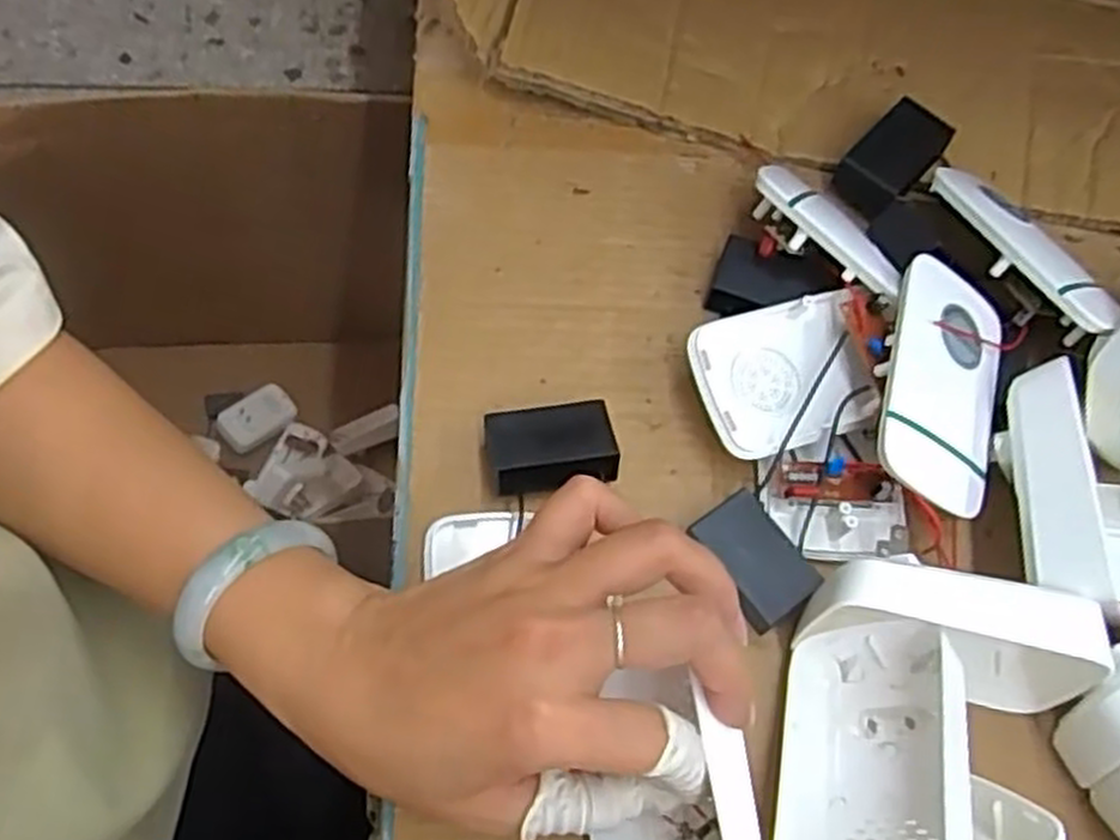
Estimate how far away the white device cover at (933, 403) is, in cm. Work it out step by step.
Endpoints: (952, 270), (928, 503)
Actual size ≈ 9.0 cm
Size in pixels = √((952 - 928)² + (503 - 270)²) = 234 px
Focal length ≈ 920 px
Distance = focal length × actual size / size in pixels = 920 × 9.0 / 234 = 35.4 cm
